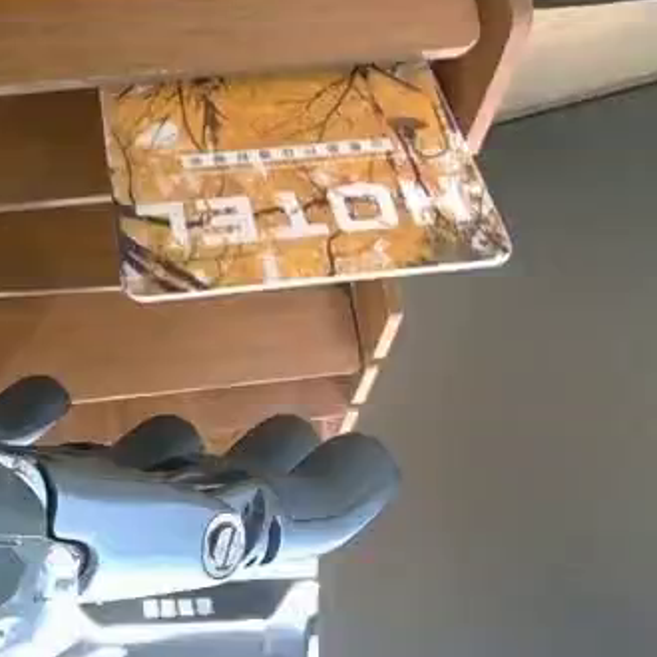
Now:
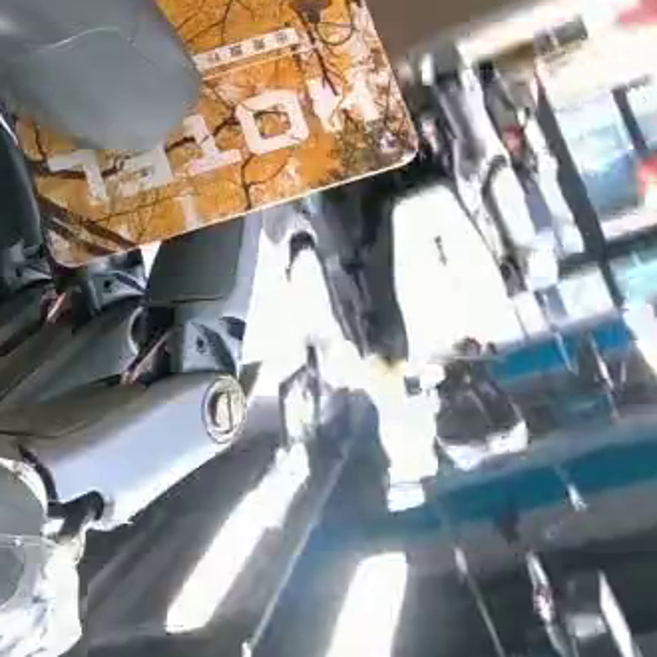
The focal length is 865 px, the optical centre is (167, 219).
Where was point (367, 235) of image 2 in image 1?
hidden
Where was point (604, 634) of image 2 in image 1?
out of view
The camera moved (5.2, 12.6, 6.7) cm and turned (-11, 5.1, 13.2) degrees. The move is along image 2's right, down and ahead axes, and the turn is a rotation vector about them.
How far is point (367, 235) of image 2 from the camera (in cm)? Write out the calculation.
Same point in image 1: hidden, so can't triangulate
Depth ≈ 206.3 cm
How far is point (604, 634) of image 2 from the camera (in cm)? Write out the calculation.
Same point in image 1: out of view, so can't triangulate
Depth ≈ 192.3 cm
